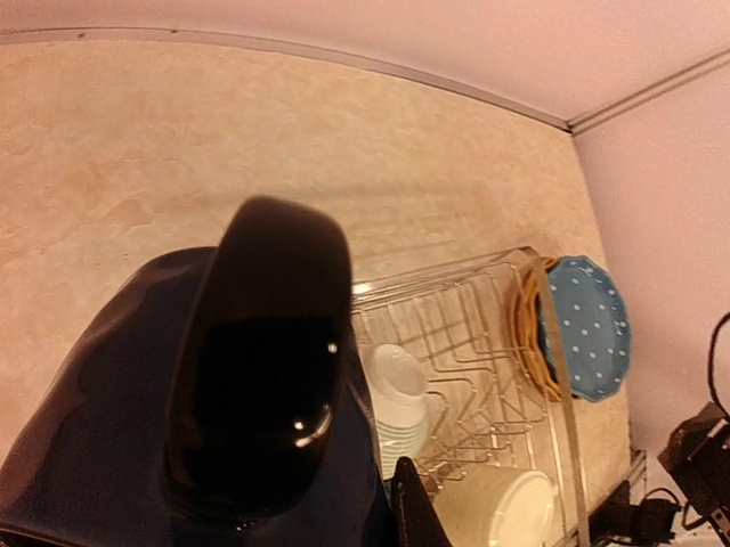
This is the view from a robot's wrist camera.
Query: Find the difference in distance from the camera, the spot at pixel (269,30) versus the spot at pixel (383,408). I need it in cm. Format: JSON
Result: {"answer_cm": 15.7}
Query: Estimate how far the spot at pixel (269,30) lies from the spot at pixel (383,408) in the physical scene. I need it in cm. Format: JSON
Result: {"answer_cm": 41.8}
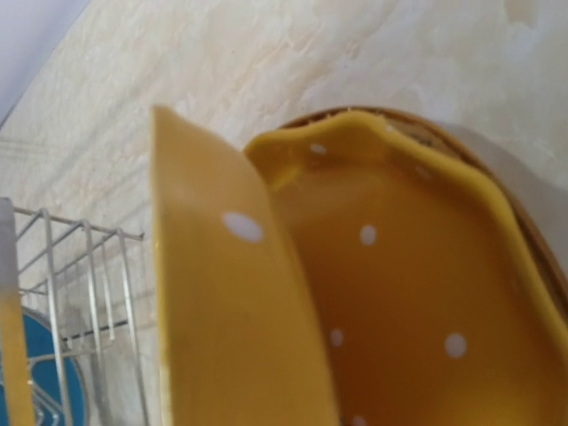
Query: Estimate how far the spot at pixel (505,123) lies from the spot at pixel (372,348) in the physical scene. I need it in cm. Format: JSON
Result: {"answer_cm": 9.3}
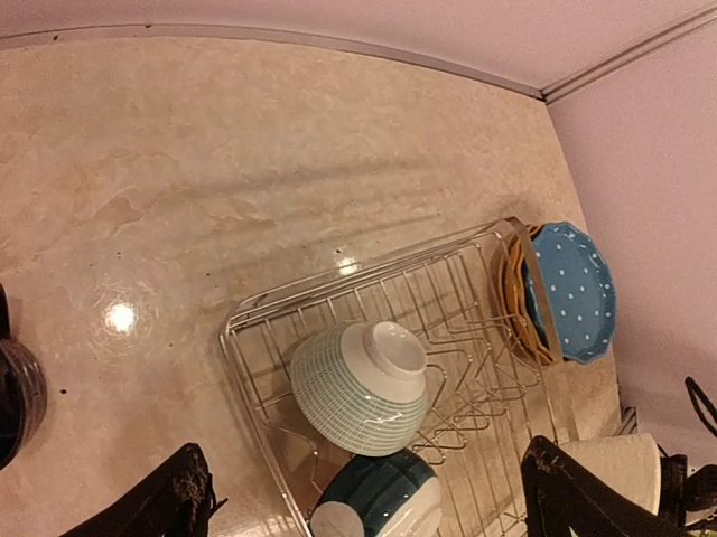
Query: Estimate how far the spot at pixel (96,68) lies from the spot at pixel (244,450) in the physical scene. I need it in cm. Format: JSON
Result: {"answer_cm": 37.3}
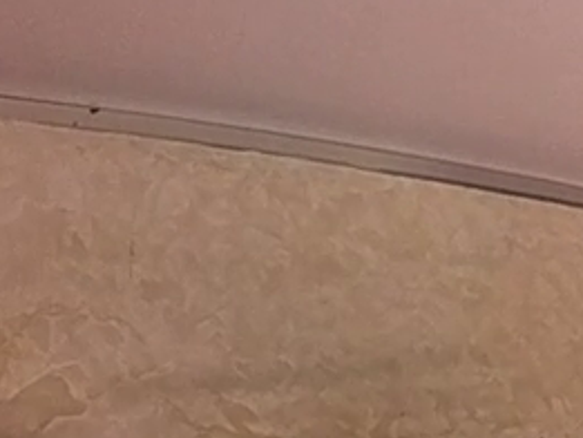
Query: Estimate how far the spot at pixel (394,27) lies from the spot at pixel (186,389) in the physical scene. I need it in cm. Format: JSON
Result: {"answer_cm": 28.6}
